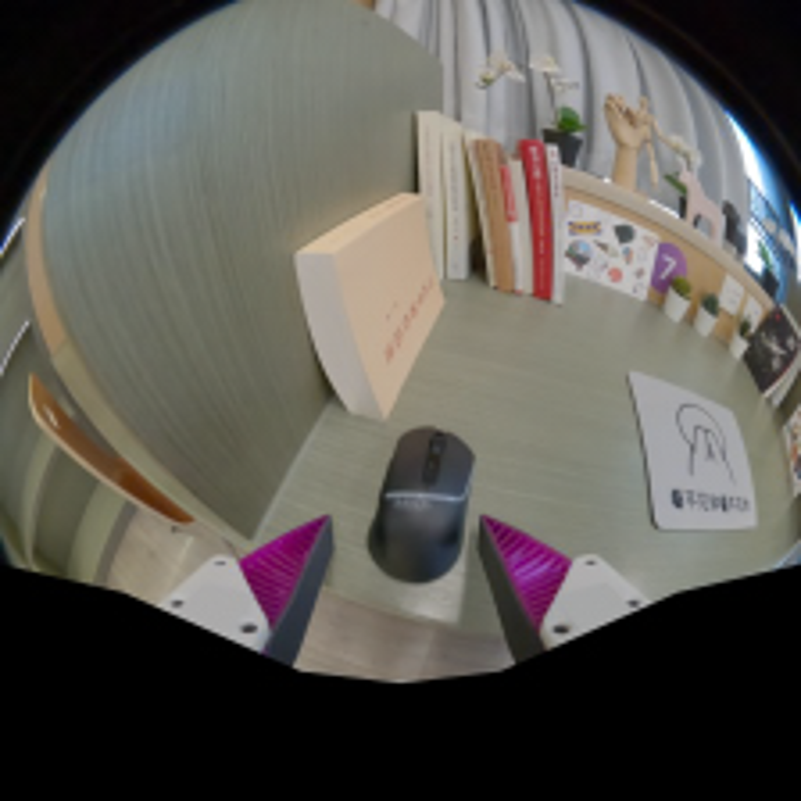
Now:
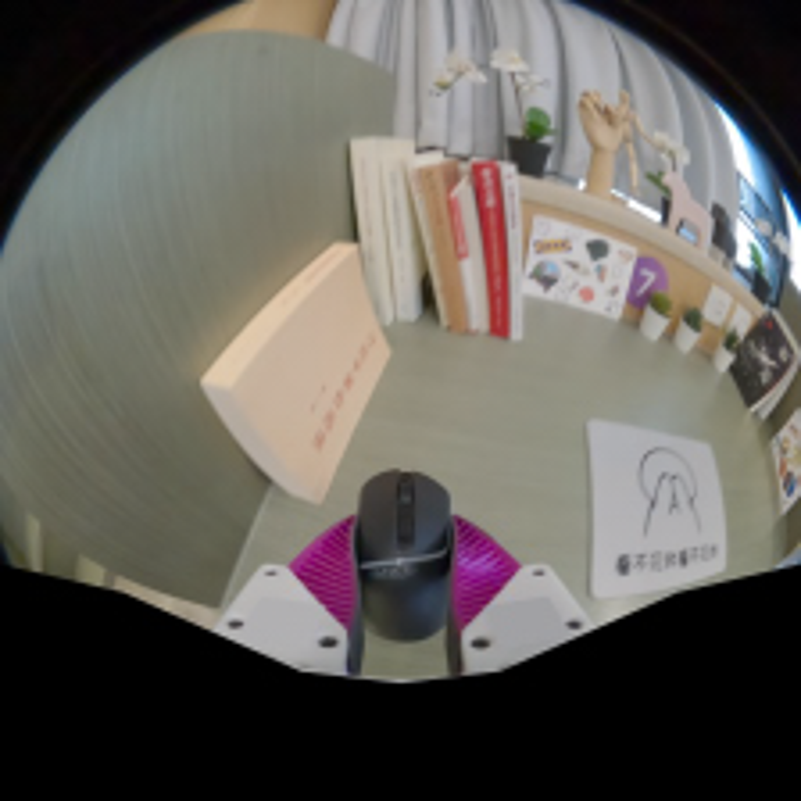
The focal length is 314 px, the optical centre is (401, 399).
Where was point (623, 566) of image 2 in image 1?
[677, 500]
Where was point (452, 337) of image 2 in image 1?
[500, 295]
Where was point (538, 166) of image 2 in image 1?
[570, 156]
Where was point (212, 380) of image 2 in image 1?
[310, 250]
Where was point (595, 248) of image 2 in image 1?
[622, 232]
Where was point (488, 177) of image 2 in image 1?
[534, 153]
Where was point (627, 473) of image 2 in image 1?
[667, 418]
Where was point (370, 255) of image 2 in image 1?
[429, 212]
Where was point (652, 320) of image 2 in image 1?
[674, 301]
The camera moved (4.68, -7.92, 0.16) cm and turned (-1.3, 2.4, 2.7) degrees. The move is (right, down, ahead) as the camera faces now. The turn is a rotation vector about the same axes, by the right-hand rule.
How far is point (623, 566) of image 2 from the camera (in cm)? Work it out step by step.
Same point in image 1: (677, 500)
Lens distortion: too large to triangulate
Depth by eye ≈ 20.2 cm
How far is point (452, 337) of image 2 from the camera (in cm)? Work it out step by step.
Same point in image 1: (500, 295)
Lens distortion: too large to triangulate
Depth by eye ≈ 41.9 cm
